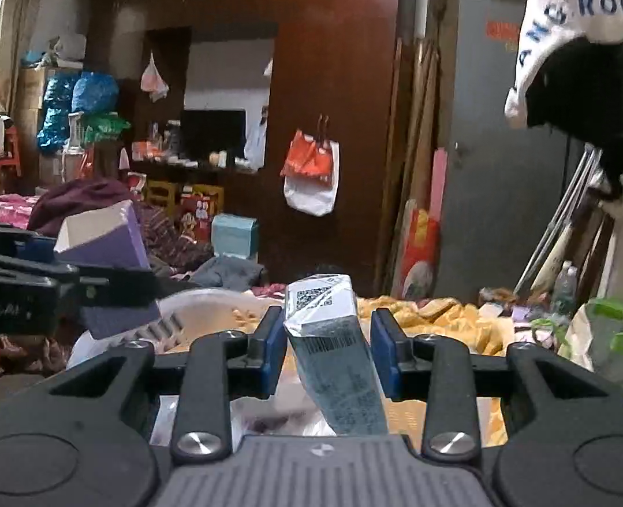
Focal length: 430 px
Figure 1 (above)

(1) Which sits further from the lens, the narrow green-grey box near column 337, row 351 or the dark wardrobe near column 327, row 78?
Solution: the dark wardrobe
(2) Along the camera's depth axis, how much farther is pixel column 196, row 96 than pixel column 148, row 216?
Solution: 1.70m
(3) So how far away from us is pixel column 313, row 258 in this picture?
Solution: 2.67m
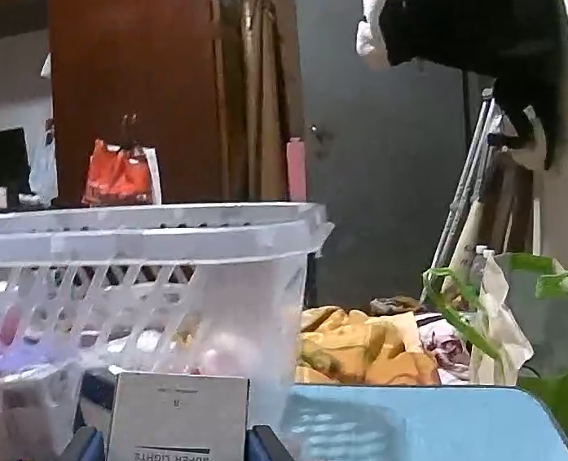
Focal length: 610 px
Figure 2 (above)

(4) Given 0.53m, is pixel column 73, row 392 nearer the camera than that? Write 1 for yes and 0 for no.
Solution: 1
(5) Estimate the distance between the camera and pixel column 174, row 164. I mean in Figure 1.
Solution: 2.98m
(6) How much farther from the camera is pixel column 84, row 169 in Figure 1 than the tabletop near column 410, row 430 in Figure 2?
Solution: 2.38m
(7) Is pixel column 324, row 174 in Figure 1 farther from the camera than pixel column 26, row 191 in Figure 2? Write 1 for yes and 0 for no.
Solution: 0
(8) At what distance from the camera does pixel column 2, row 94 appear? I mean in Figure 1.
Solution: 2.75m
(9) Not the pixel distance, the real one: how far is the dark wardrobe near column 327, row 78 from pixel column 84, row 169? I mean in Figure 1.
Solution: 1.80m
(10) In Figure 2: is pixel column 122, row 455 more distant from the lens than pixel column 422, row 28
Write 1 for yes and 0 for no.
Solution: 0
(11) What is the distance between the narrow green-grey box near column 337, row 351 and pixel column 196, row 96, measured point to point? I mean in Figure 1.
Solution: 3.52m
